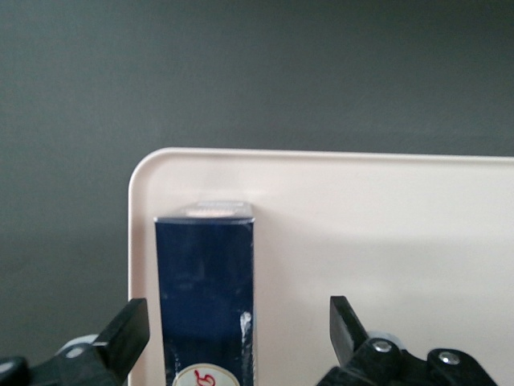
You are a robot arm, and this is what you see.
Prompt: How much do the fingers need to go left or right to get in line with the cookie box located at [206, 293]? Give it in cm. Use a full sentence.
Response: Centering the tool tip on the cookie box located at [206, 293] calls for a sideways translation of 1.7 centimeters left.

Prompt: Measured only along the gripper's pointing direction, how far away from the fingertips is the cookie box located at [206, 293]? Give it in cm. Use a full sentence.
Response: The approach-axis offset between the TCP and the cookie box located at [206, 293] is 0.7 centimeters.

